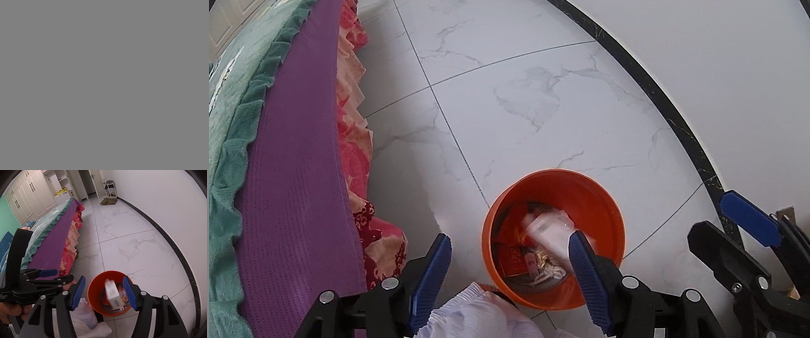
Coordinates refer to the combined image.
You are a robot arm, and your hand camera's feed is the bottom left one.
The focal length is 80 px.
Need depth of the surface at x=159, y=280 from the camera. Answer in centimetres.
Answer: 52.2 centimetres, roughly.
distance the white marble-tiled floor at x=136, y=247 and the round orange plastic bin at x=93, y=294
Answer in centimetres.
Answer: Somewhere around 60.5 centimetres.
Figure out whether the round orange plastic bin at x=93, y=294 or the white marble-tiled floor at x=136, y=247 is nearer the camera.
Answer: The round orange plastic bin is nearer.
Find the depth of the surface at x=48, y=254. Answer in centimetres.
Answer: I'd say 33.5 centimetres.
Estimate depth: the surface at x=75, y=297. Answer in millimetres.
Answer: The depth is 74 millimetres.
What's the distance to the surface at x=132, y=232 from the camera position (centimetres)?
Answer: Somewhere near 88.3 centimetres.
